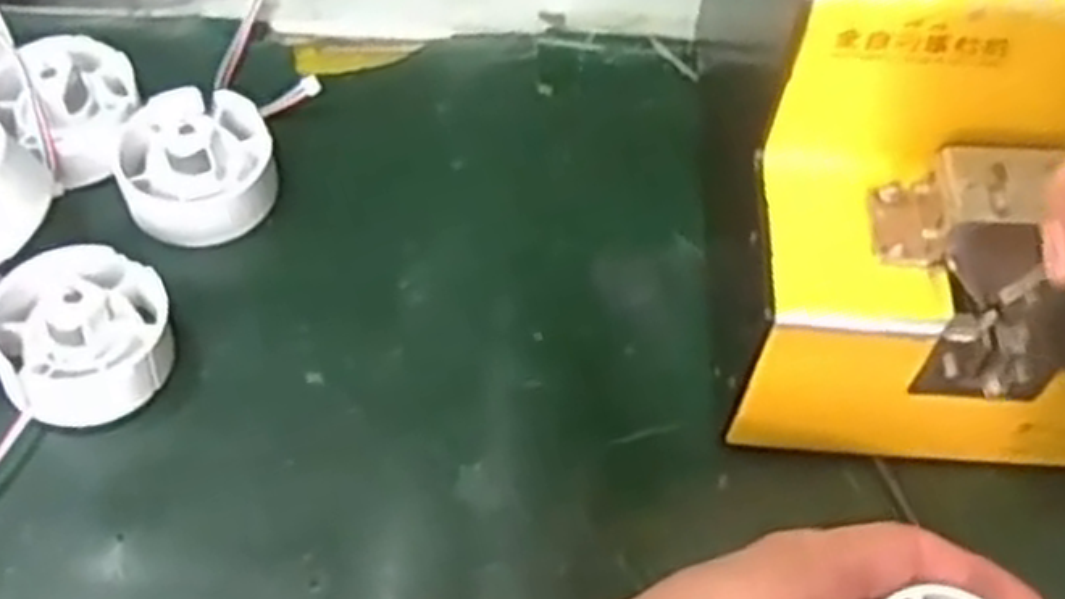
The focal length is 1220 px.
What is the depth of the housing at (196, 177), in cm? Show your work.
Edges: (113, 169), (278, 169)
Physical span ≈ 5.9 cm
Span in pixels = 278 − 113 = 165 px
Depth = focal length × physical span / span in pixels = 1220 × 5.9 / 165 = 43.6 cm
